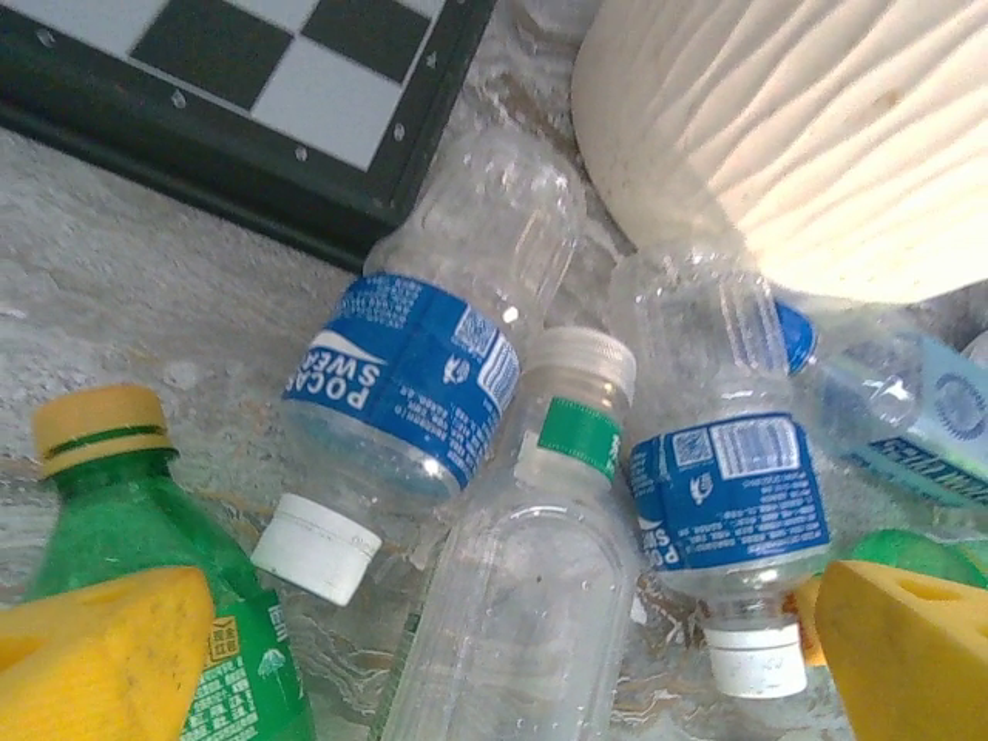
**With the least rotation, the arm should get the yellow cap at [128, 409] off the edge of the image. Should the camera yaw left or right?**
right

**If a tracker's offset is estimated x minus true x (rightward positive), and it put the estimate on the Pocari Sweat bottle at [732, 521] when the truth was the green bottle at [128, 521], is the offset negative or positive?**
positive

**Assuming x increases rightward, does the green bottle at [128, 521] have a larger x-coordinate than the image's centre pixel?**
no

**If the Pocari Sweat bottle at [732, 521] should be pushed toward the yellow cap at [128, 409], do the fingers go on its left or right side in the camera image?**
right

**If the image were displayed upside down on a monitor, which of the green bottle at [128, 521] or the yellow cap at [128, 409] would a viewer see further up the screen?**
the green bottle

